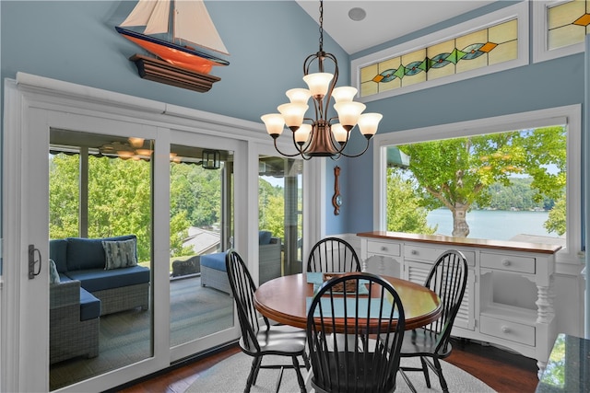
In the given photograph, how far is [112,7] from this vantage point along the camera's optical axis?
2410 mm

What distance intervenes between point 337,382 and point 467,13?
3.55 metres

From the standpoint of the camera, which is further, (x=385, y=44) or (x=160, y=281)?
(x=385, y=44)

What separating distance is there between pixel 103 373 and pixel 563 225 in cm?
383

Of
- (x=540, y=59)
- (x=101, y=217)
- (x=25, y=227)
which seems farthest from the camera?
(x=540, y=59)

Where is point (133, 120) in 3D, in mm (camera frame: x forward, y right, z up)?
(2549, -1188, 562)

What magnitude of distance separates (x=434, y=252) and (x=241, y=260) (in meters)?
1.86

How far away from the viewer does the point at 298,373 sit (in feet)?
6.45

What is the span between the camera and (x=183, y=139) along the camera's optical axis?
291cm

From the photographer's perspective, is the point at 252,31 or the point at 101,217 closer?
the point at 101,217

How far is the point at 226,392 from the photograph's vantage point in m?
2.44

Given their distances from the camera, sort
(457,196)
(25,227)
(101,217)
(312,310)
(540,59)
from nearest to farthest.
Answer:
(312,310) < (25,227) < (101,217) < (540,59) < (457,196)

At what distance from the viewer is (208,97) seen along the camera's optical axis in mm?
2998

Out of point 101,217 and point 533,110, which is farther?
point 533,110

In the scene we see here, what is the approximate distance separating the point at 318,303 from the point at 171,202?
167 cm

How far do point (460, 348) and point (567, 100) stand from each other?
2.32 meters

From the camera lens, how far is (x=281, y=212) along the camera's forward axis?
12.4 ft

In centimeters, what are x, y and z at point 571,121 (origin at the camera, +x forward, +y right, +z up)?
(282, 224, 61)

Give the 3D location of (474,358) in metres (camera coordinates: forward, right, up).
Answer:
(3.00, 1.55, -1.40)

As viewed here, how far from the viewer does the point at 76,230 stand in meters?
2.33

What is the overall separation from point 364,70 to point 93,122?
3142 mm

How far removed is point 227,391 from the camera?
96.7 inches

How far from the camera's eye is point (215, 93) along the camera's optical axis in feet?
10.0
